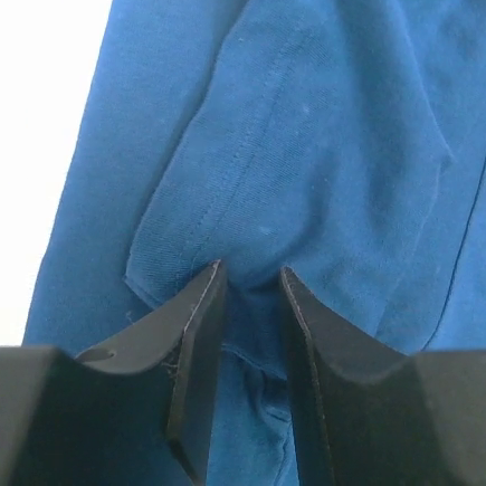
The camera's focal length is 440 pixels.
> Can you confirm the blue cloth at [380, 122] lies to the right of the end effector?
yes
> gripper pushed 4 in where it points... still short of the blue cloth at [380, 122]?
no
